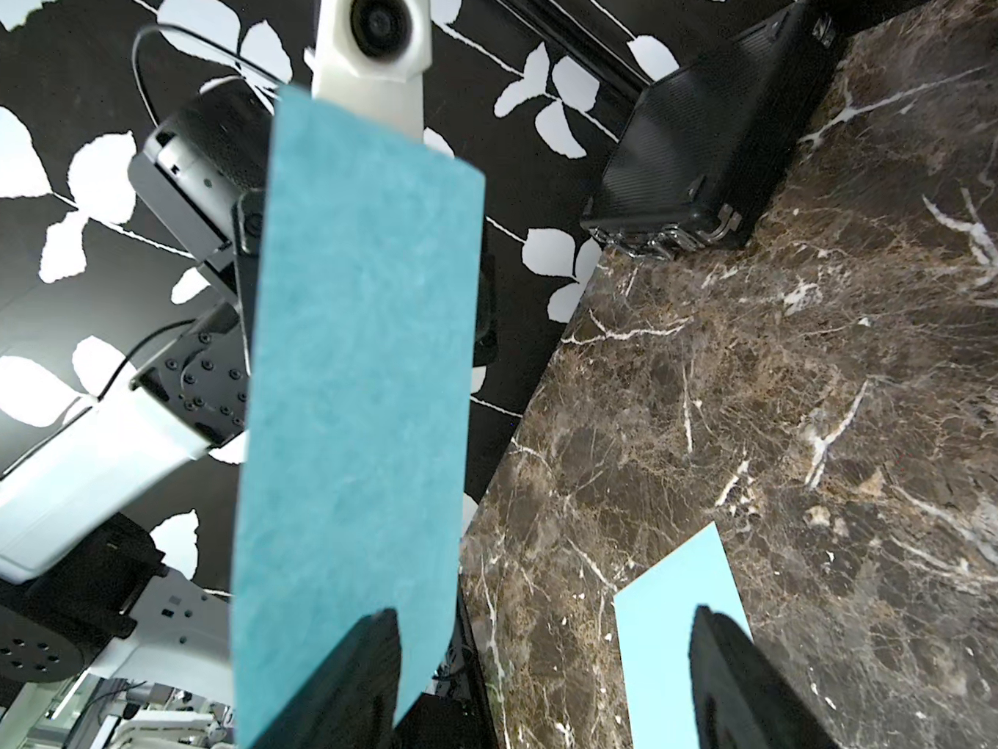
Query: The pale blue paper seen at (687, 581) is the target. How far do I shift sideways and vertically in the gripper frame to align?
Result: Right: 4.3 in; down: 8.4 in.
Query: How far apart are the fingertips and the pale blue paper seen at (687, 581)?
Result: 12.1 in.
